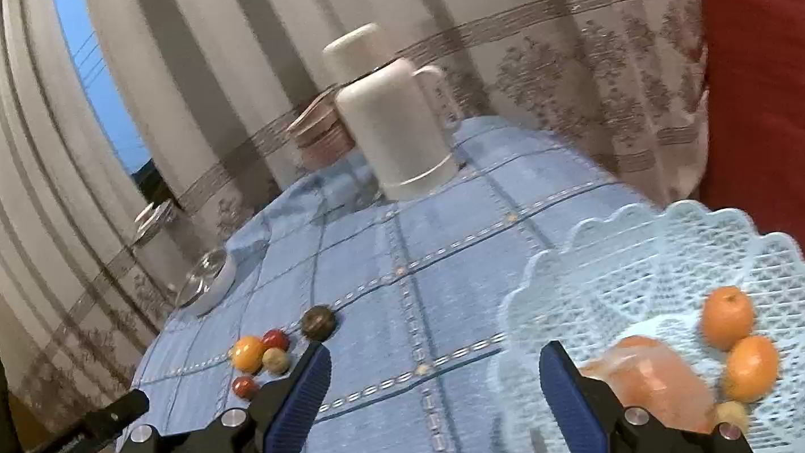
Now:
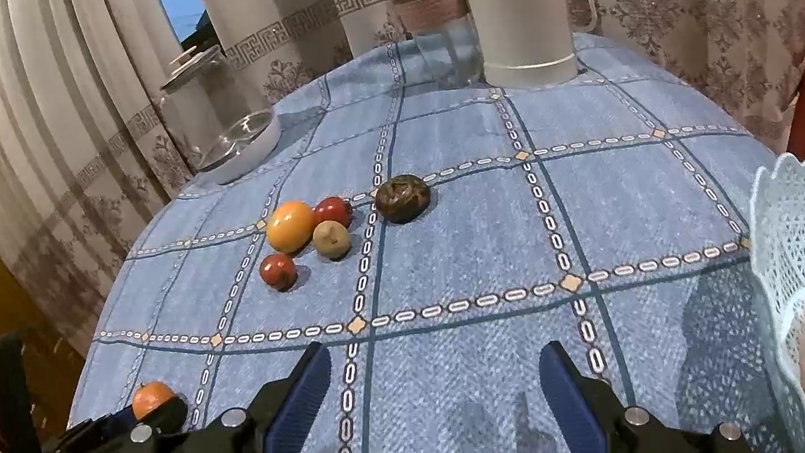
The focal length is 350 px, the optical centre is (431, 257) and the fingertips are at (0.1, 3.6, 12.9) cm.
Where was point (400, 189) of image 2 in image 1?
[314, 318]
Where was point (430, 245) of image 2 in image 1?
[338, 356]
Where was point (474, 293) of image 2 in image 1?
[363, 386]
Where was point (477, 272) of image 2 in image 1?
[365, 371]
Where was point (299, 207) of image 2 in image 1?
[252, 339]
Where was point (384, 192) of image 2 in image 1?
[304, 322]
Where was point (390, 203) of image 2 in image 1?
[308, 330]
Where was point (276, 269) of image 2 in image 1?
[243, 387]
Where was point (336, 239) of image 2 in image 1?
[278, 361]
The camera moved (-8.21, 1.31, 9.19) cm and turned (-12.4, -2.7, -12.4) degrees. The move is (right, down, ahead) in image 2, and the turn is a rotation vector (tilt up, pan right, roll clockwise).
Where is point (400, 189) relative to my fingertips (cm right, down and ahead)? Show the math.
Same point in image 1: (314, 318)
Lens distortion: too large to triangulate
Depth by eye ≈ 25.0 cm
Right of the camera = (x - centre x) · depth / focal length = (400 - 431) · 25.0 / 350 = -2.2 cm
Down from the camera = (y - centre y) · depth / focal length = (189 - 257) · 25.0 / 350 = -4.9 cm
Offset = (right, down, depth) - fingertips = (-2.2, -4.9, 25.0) - (0.1, 3.6, 12.9) = (-2.3, -8.5, 12.1) cm
Between the fingers? no
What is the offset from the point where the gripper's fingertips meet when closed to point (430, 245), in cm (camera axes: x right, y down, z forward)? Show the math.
Same point in image 1: (338, 356)
Lens distortion: too large to triangulate
Depth by eye ≈ 23.1 cm
Right of the camera = (x - centre x) · depth / focal length = (430 - 431) · 23.1 / 350 = -0.1 cm
Down from the camera = (y - centre y) · depth / focal length = (245 - 257) · 23.1 / 350 = -0.8 cm
Offset = (right, down, depth) - fingertips = (-0.1, -0.8, 23.1) - (0.1, 3.6, 12.9) = (-0.2, -4.4, 10.2) cm
Between the fingers? no
